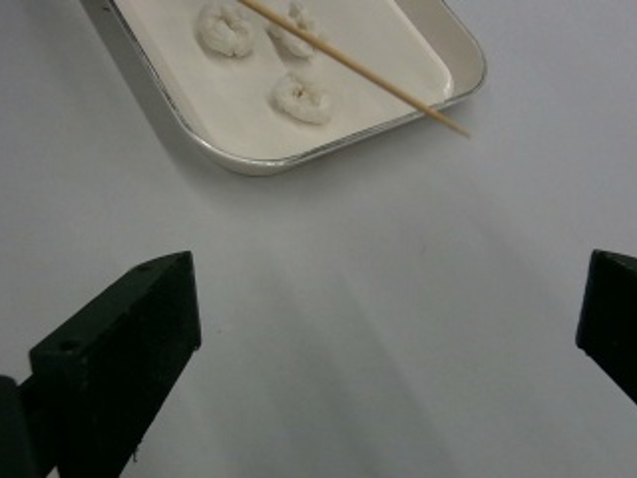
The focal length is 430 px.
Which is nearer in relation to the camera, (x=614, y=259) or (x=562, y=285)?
(x=614, y=259)

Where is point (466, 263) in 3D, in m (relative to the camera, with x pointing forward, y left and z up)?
(0.174, -0.061, -0.010)

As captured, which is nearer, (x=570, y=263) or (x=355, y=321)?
(x=355, y=321)

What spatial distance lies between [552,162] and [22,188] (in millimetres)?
227

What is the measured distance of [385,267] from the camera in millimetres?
164

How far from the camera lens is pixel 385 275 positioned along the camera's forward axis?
16.3 centimetres

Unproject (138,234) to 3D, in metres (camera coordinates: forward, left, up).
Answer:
(0.147, 0.059, 0.002)

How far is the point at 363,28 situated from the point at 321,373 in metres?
0.168

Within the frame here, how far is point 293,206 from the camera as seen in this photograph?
166mm

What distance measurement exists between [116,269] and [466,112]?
6.79 inches

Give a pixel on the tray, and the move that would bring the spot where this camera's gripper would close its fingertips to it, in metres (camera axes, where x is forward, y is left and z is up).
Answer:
[227,162], offset (0.038, 0.047, 0.033)

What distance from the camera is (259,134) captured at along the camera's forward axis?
0.172 meters

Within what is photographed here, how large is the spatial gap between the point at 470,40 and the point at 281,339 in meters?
0.169

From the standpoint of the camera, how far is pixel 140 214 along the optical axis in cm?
15.0

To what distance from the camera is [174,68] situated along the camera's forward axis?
0.577ft

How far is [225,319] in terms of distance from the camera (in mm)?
141

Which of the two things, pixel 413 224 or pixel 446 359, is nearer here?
pixel 446 359

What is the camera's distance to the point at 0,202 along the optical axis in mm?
140

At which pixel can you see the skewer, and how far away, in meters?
(355, 66), 0.202 meters
